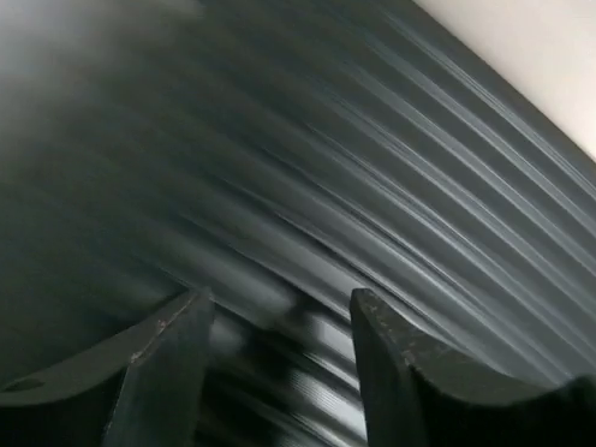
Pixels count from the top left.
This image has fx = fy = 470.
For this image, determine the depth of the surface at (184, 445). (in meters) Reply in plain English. Relative to the camera, the surface at (184, 445) sits at a depth of 0.114 m.
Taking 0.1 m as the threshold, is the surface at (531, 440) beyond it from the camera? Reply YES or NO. NO
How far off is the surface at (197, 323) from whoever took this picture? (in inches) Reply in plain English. From the viewpoint of this photo, the surface at (197, 323) is 5.1 in away.
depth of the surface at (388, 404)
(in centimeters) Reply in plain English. The surface at (388, 404) lies at roughly 9.0 cm from the camera.
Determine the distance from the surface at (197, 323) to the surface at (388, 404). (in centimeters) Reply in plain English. The real-world distance between the surface at (197, 323) and the surface at (388, 404) is approximately 6.1 cm.
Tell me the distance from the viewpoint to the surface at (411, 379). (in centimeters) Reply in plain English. The range from the camera to the surface at (411, 379) is 7.6 cm.
